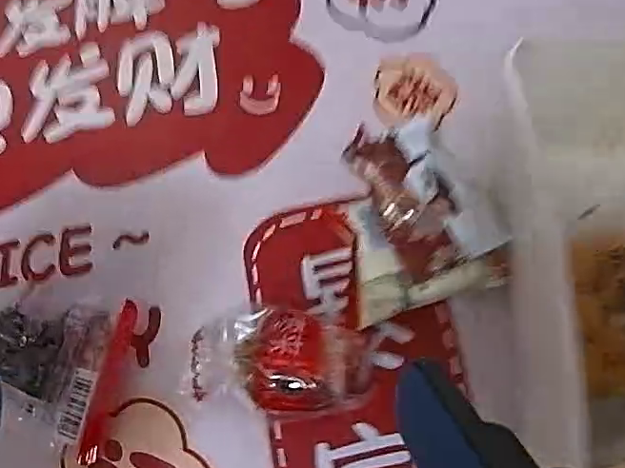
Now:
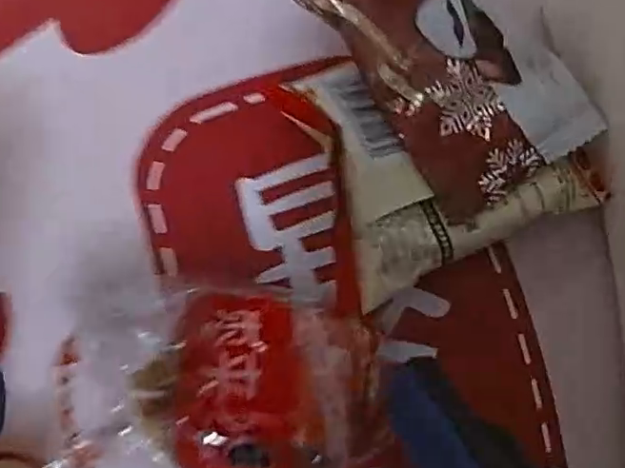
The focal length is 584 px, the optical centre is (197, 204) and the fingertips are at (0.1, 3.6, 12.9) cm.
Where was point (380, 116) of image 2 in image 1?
[380, 228]
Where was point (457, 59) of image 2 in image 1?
[422, 202]
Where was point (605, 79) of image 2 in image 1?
[511, 213]
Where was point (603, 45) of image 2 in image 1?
[510, 194]
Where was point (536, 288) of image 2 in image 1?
[465, 330]
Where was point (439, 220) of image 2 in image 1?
[405, 283]
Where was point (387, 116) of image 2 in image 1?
[384, 228]
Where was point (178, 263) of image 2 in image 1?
[263, 297]
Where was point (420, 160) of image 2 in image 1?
[397, 252]
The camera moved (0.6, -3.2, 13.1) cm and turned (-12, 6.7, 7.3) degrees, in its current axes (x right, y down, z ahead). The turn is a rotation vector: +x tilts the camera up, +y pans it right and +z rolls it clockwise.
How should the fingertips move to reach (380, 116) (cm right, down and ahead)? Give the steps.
Match in image 1: (380, 228)
Lens distortion: small
Without the rotation = (380, 228) rotated by (12, -6.7, -7.3) degrees = (304, 87)
Disparity in x = 304 - 380 = -76 px
Pixels from centre = 304 - 197 = 107 px
Depth = (focal length * move right - pixels from centre * move ahead) / disparity = (584 * 0.6 - 107 * 13.1) / (-76) = (350.4 - 1401.7) / (-76) = -1051.3 / (-76) = 13.8 cm
Right of the camera ~ 4.5 cm
Down from the camera ~ -2.2 cm
Offset = (right, down, depth) - fingertips = (4.5, -2.2, 13.8) - (0.1, 3.6, 12.9) = (4.4, -5.8, 0.9) cm
Would closing now pinch that exact spot? no
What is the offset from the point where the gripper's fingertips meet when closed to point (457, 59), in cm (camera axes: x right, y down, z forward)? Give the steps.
Match in image 1: (422, 202)
Lens distortion: large, but it has little effect on this depth
Without the rotation = (422, 202) rotated by (12, -6.7, -7.3) degrees = (342, 56)
Disparity in x = 342 - 457 = -115 px
Pixels from centre = 342 - 197 = 145 px
Depth = (focal length * move right - pixels from centre * move ahead) / disparity = (584 * 0.6 - 145 * 13.1) / (-115) = (350.4 - 1899.5) / (-115) = -1549.1 / (-115) = 13.5 cm
Right of the camera ~ 6.6 cm
Down from the camera ~ -3.7 cm
Offset = (right, down, depth) - fingertips = (6.6, -3.7, 13.5) - (0.1, 3.6, 12.9) = (6.5, -7.3, 0.6) cm
Would closing now pinch that exact spot? no
